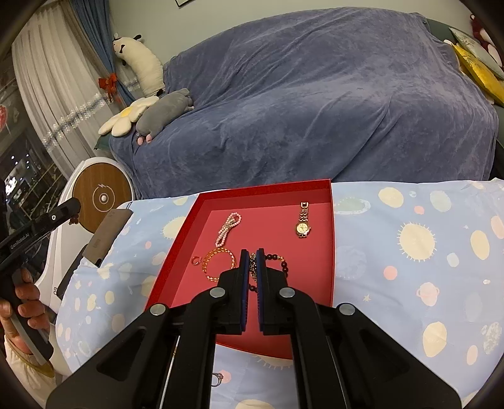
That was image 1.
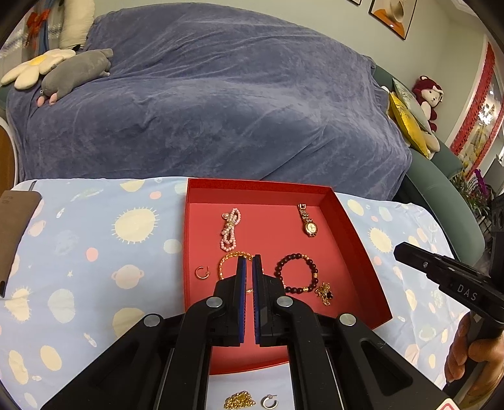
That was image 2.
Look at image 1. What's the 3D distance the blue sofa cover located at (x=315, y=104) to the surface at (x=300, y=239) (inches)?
22.8

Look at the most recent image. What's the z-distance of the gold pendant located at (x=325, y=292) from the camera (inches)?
9.6

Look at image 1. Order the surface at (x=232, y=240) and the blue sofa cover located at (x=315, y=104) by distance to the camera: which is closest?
surface at (x=232, y=240)

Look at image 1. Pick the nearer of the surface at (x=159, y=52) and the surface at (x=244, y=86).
surface at (x=244, y=86)

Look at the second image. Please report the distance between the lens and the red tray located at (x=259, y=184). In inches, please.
12.0

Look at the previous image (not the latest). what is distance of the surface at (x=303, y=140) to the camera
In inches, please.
27.0

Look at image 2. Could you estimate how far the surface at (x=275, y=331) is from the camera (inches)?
2.6

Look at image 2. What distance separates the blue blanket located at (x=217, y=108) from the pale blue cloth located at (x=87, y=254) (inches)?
24.5

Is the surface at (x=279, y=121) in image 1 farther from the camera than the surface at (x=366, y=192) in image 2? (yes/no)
no

